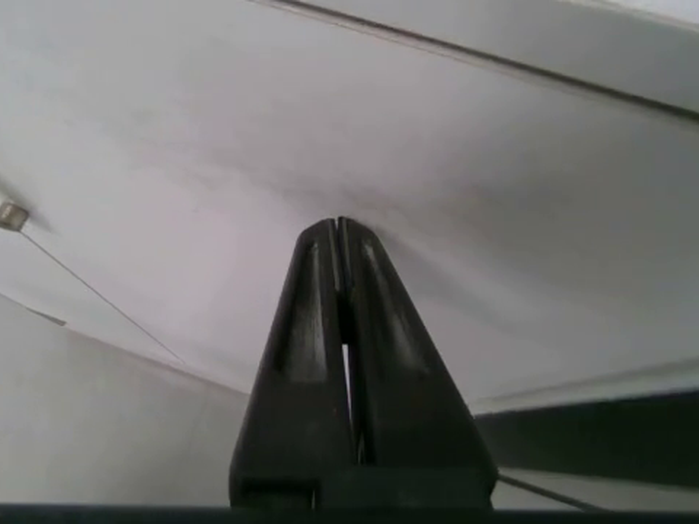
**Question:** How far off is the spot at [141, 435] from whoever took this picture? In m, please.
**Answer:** ~0.849 metres

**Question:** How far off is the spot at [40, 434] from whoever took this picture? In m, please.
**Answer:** ~0.828 metres

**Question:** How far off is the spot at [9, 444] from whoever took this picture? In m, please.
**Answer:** ~0.817 metres

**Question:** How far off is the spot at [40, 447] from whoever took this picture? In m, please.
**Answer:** ~0.823 metres

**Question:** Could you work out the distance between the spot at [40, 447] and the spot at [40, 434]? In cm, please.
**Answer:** ~2.3 centimetres

